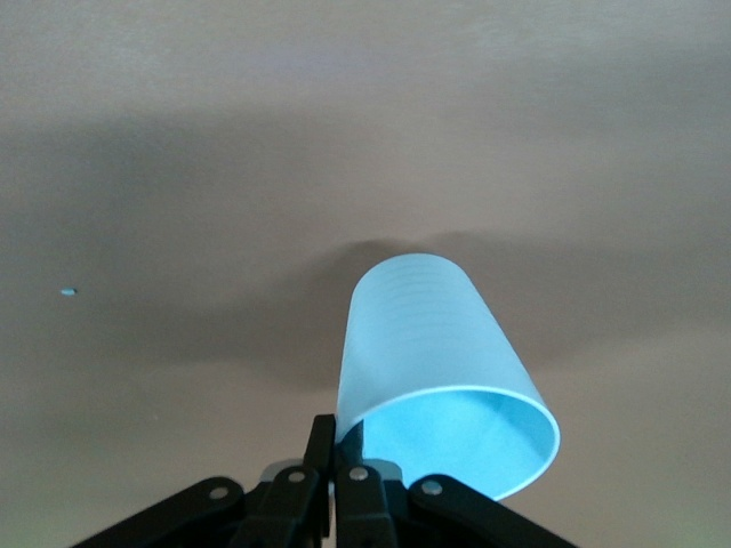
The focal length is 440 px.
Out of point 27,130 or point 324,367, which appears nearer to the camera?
point 27,130

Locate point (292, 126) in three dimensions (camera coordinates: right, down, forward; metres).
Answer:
(-0.035, -0.070, 0.206)

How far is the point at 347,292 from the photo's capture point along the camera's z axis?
24.2 cm

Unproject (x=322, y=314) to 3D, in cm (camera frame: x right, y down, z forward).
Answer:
(-2.6, 2.2, 25.0)

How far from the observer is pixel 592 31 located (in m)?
0.19

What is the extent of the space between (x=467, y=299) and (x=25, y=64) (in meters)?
0.22

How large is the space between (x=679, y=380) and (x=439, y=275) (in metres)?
0.18

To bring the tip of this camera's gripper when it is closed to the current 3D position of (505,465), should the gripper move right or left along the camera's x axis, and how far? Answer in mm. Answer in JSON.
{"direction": "right", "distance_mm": 64}

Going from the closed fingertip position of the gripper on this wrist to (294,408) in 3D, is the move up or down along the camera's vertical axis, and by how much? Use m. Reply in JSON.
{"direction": "down", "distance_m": 0.024}

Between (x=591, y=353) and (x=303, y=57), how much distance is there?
22.4 centimetres

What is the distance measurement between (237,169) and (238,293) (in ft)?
0.23

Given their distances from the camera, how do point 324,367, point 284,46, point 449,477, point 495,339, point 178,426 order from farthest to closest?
point 178,426
point 324,367
point 284,46
point 495,339
point 449,477

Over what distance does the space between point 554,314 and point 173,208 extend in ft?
0.70

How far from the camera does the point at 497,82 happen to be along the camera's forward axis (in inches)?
7.75

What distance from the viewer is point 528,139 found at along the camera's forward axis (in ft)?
0.68

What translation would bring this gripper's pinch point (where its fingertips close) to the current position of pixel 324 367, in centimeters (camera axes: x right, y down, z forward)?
(-1.5, -0.5, 10.2)

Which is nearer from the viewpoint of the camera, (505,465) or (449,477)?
(449,477)

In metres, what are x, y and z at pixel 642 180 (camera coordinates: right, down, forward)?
(0.135, -0.047, 0.215)

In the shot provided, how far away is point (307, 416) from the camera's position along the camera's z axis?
0.28 meters

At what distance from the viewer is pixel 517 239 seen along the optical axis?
229mm

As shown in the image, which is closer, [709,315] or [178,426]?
[709,315]

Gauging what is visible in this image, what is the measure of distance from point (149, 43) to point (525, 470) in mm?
234

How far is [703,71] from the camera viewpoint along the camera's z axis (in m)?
0.19

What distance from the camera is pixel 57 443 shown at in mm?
296

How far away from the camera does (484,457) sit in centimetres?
18.0

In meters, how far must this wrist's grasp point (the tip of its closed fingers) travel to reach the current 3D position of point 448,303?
0.07

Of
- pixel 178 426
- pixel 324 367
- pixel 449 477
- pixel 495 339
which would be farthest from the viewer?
pixel 178 426
